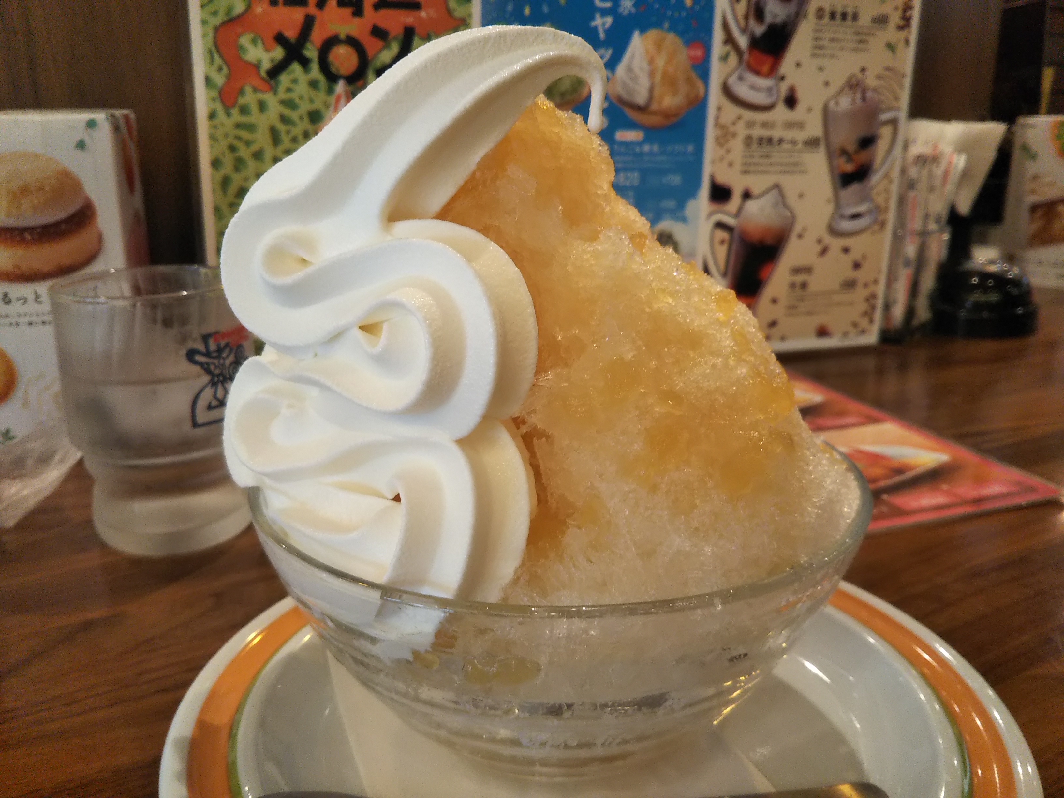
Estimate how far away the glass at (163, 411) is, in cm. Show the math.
Edge pixels: (155, 265), (153, 556)
True span: about 11.2 cm
Apparent span = sqrt((155 - 153)^2 + (556 - 265)^2) = 291 px
Focal length: about 920 px
Depth = focal length * true span / apparent span = 920 * 11.2 / 291 = 35.4 cm
